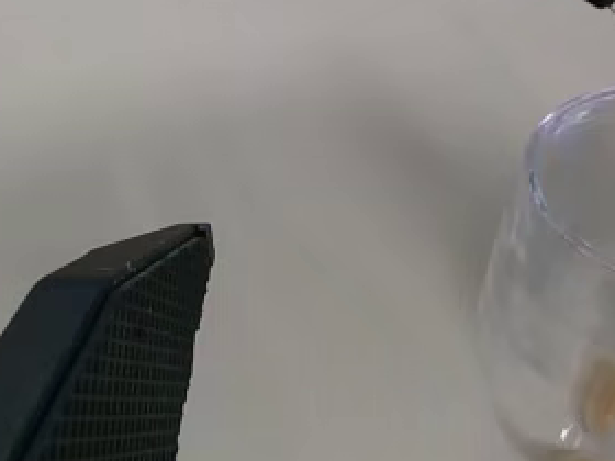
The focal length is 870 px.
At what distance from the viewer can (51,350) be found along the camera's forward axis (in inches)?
2.83

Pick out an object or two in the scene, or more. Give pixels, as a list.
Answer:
- glass bowl (611, 402)

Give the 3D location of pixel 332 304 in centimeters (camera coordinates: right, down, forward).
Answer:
(1.1, 3.0, 35.3)

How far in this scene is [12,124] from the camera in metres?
0.44

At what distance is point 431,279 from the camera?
361 mm

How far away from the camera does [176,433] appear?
0.10 m

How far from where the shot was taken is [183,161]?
0.42 m

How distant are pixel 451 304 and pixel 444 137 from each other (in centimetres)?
11.0

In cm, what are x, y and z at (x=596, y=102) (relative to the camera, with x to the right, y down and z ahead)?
(6.0, -2.6, 17.2)

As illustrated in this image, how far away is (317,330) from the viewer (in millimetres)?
343

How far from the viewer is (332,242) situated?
0.38 m

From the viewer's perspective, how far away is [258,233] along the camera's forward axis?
0.38 metres
